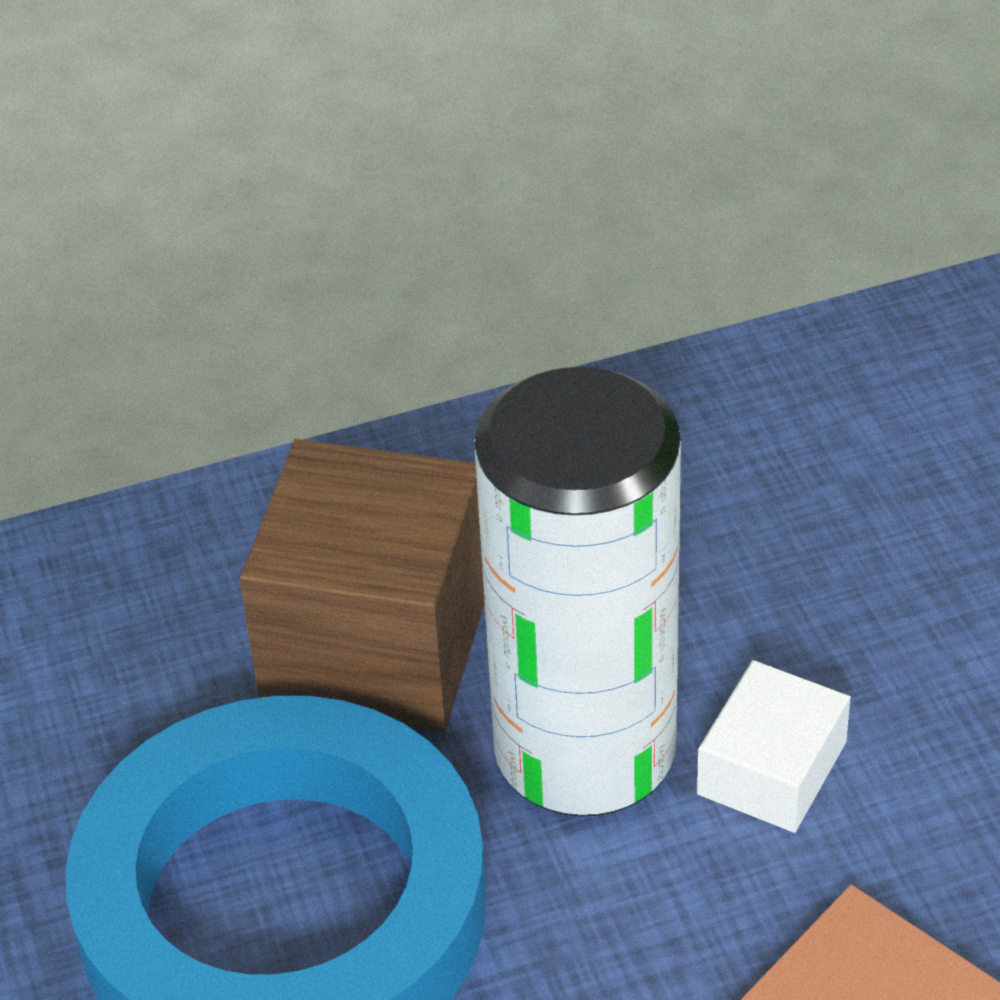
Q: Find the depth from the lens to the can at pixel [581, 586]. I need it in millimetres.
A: 683
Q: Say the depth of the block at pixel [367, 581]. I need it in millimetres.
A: 748
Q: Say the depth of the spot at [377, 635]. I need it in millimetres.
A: 756
